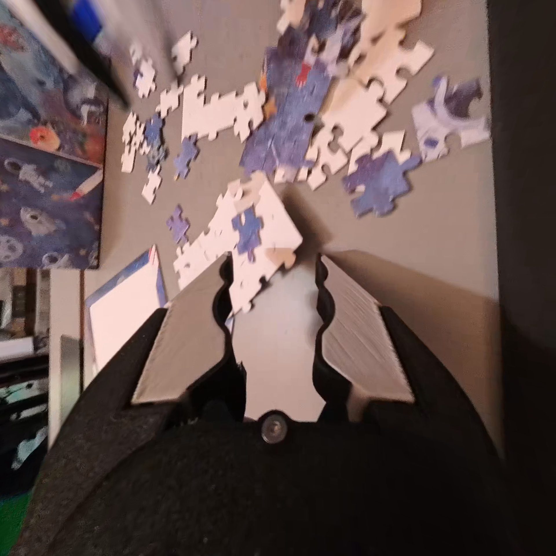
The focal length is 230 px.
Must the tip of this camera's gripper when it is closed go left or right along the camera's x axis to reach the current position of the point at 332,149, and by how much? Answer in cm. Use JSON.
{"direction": "right", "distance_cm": 3.6}

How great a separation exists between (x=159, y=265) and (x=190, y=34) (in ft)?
0.762

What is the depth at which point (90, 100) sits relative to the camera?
12.55 inches

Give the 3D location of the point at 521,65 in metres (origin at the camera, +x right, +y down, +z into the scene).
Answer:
(0.099, -0.086, 0.095)

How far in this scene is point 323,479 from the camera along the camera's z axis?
0.044 meters

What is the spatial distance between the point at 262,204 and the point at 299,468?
0.152 metres

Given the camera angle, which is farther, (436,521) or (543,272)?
(543,272)

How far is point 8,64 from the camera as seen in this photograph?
265 mm

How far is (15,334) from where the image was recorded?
2.788 m

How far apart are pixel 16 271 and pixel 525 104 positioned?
4.217 meters

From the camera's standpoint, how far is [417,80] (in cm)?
12.7

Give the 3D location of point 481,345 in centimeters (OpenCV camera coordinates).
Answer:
(9.7, 3.2, 11.2)

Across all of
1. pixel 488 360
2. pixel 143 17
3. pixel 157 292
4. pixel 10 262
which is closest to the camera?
pixel 143 17

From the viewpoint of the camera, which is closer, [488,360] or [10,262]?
[488,360]

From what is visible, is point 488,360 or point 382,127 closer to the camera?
point 488,360

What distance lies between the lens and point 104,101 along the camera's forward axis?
1.078 ft

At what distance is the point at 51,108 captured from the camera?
0.961 ft

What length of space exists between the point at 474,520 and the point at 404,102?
17.0cm

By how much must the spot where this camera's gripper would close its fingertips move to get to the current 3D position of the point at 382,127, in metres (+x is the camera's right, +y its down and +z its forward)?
(0.061, -0.074, -0.016)

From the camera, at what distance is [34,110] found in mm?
283

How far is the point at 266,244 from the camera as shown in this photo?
0.167 meters

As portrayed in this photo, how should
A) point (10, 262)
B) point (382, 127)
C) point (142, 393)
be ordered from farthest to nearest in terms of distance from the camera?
1. point (10, 262)
2. point (382, 127)
3. point (142, 393)

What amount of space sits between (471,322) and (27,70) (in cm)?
50.0

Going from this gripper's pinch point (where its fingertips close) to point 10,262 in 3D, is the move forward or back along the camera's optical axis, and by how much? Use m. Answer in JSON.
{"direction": "forward", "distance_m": 0.132}

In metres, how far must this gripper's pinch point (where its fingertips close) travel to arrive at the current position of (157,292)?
0.178

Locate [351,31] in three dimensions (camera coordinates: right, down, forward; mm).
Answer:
(46, -153, 145)

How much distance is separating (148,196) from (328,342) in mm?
283
